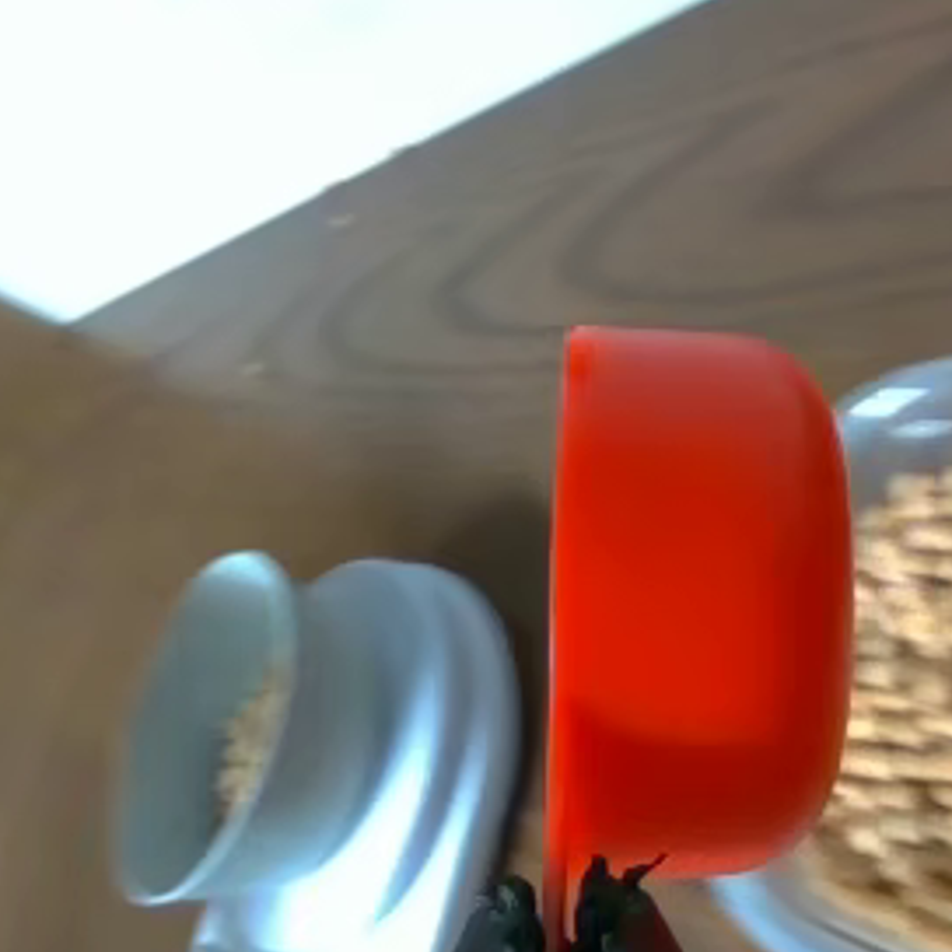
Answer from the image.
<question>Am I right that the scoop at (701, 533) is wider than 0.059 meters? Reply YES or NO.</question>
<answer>NO</answer>
